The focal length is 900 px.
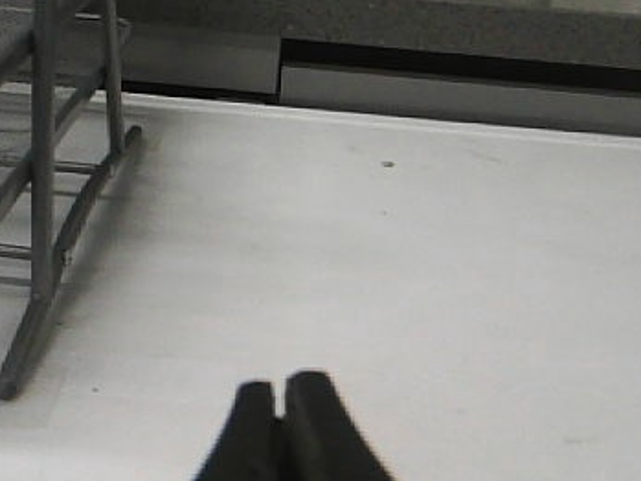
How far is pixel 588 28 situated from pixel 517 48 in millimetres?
51

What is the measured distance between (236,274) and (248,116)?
0.22 m

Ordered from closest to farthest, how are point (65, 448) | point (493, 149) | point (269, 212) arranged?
point (65, 448) < point (269, 212) < point (493, 149)

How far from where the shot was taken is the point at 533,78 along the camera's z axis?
2.257 ft

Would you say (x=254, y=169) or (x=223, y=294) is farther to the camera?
(x=254, y=169)

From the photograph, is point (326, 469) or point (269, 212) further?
point (269, 212)

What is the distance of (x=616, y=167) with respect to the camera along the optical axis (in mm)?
655

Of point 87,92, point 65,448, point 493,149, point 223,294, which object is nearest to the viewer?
point 65,448

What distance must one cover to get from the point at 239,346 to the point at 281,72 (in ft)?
1.01

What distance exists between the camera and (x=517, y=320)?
0.48 metres

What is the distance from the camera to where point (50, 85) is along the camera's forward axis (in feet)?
1.30

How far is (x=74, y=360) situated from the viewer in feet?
1.34

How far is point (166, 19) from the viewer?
0.66 m

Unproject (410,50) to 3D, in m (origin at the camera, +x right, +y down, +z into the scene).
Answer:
(0.067, -0.143, 0.677)

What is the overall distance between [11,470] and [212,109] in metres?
0.38

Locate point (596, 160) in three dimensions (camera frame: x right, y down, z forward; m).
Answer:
(0.199, -0.058, 0.665)

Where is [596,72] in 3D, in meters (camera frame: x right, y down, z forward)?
(0.204, -0.125, 0.681)

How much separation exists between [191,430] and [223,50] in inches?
14.52

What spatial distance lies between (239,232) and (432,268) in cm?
11.3

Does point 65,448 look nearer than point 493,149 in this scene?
Yes

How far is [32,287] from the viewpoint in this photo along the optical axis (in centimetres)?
41.9

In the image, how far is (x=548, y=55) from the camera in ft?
2.18

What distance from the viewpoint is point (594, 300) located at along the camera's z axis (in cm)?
50.1
